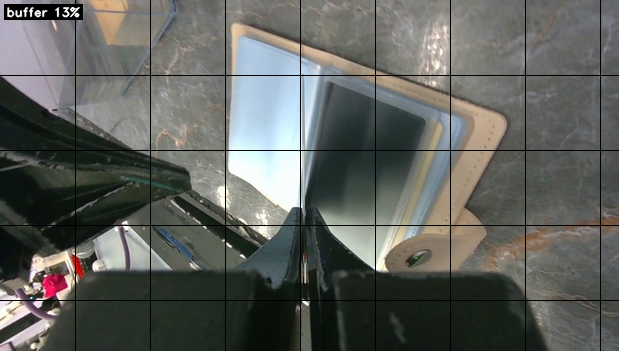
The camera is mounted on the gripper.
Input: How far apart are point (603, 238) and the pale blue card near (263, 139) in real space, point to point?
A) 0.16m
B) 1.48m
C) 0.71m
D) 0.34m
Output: A
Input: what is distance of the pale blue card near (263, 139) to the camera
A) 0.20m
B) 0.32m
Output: A
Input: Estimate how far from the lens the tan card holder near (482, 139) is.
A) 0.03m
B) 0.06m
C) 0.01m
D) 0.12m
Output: D
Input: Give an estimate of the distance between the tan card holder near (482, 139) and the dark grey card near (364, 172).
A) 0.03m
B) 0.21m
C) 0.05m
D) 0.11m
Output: C
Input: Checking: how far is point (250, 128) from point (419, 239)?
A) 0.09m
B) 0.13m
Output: B
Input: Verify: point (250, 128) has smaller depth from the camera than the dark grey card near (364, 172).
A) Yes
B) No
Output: B
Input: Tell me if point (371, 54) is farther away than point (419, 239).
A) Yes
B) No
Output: A
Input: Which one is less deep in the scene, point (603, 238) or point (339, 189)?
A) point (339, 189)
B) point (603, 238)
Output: B
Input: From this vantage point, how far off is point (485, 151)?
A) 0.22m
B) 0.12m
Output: B
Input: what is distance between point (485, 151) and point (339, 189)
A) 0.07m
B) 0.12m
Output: A
